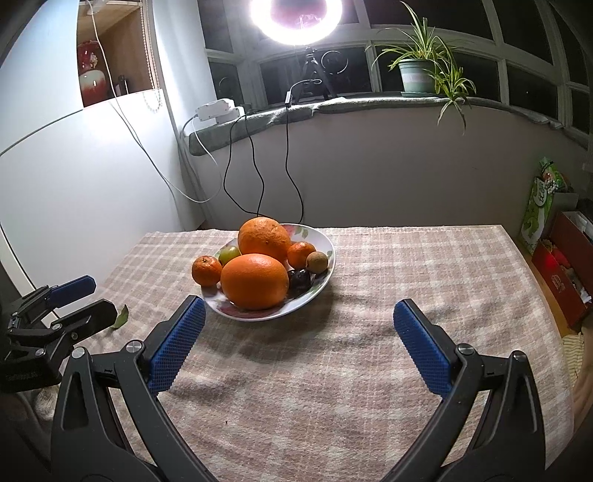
- Cropping away the half of the image without the green leaf, which half would be kept, right or left?
- Left
- If this image were mirrored left-to-right, would the dark fruit near (300, 278) then be to the right or left of the green leaf?
- Left
